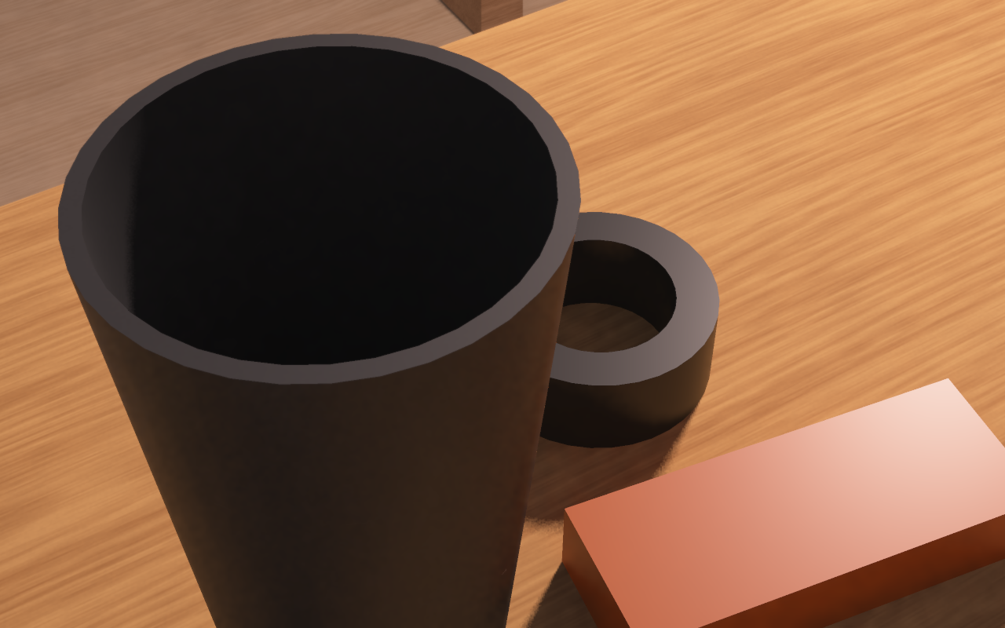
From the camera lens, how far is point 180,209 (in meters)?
0.238

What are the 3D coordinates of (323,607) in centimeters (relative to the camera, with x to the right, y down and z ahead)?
(-2.6, 4.2, 23.1)

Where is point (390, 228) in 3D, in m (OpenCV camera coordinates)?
(-0.018, -0.014, 0.254)

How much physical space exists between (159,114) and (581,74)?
0.195m

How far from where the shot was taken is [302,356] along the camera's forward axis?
0.271 metres

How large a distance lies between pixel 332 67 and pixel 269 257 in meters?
0.035

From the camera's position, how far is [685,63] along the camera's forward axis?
1.345 feet

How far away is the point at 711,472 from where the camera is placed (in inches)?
11.74

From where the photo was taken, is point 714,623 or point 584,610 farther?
point 584,610

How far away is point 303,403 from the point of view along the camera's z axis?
7.54 inches

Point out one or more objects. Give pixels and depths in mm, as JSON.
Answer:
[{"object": "cup", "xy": [331, 264], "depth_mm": 260}]

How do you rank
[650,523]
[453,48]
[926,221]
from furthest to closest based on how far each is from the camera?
[453,48], [926,221], [650,523]

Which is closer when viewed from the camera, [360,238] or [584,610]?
[360,238]

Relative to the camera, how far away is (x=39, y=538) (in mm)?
307

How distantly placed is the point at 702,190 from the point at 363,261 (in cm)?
13.7

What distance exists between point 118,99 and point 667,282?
1.454 m

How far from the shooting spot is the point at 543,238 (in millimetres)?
224

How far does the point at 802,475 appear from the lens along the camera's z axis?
0.298 metres
